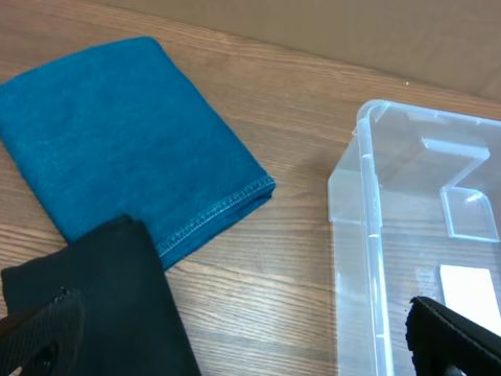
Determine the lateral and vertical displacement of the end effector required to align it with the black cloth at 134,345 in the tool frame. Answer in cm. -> left by 9.3 centimeters, then down by 17.5 centimeters
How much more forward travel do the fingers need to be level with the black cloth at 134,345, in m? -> 0.129 meters
